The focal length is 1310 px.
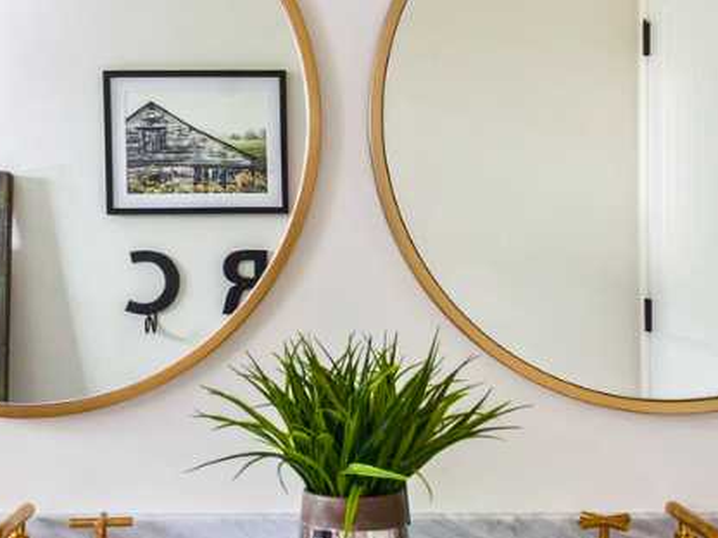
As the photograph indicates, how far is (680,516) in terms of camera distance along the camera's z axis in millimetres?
1663

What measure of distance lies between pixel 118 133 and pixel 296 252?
0.28 metres

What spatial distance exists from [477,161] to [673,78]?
28cm

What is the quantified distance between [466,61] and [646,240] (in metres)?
0.33

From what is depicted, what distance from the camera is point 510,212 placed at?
5.57 ft

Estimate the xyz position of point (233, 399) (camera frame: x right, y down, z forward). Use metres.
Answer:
(-0.16, 0.16, 1.69)

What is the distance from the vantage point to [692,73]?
1679 millimetres

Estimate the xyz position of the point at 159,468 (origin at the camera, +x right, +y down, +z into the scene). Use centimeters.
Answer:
(-26, 26, 174)

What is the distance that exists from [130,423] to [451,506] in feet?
1.42

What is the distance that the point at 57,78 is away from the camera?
168 centimetres

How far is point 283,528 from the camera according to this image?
1.72 m

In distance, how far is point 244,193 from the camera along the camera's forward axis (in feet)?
5.55

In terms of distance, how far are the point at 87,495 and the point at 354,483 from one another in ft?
1.42

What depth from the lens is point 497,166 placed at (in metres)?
1.69

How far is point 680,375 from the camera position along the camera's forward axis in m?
1.72

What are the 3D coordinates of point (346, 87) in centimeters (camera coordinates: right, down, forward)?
(-2, -24, 171)

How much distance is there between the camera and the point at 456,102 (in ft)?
5.55

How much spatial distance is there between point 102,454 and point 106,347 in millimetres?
145
